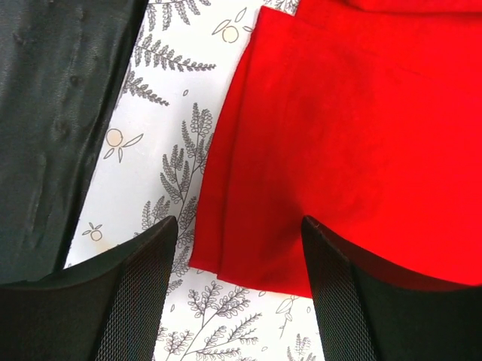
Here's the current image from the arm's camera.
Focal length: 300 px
To center the gripper on the red cloth near 328,134, go left or right?

right

